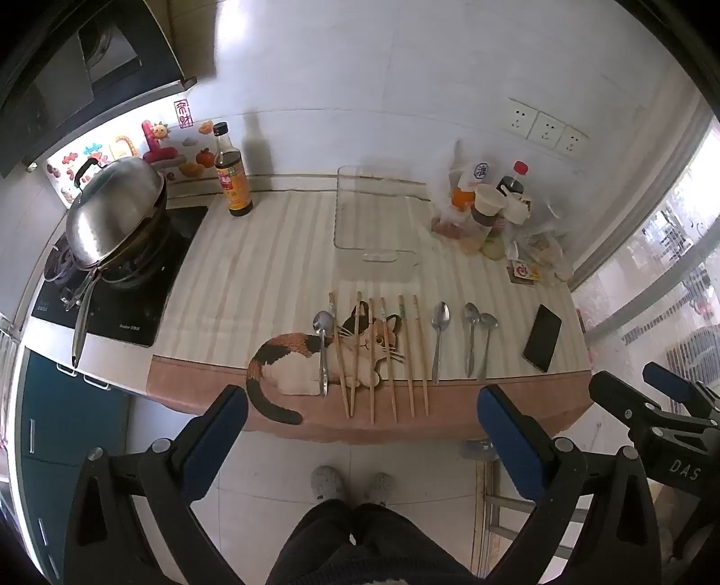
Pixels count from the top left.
Is the surface at (220, 370) more in the foreground than the surface at (496, 244)? (yes/no) yes
0.7 m — is the striped worktop at (270, 270) closer than that to the camera? (yes/no) yes
From where this photo was taken, how far away is the surface at (388, 333)? Measure in meters. A rough figure will do. Just the number. 0.50
How far does the camera sit from the surface at (161, 318)? Measure in meters. A rough figure will do. Just the number. 0.47
How far off is the surface at (334, 254) from whoever took this picture? Measure in meters. A rough figure will do. Just the number. 0.58
Estimate the distance between the camera and the surface at (171, 218). Measure in meters. A rough figure will do. Just the number. 0.61
Tell me the distance between the camera and the surface at (319, 522). Measure in meters. A rough figure will do. Just the number. 0.61
What is the distance between the surface at (171, 218) and the striped worktop at (270, 270), measured point to point? Measure in meters. A rough figure will do. Just the number. 0.38
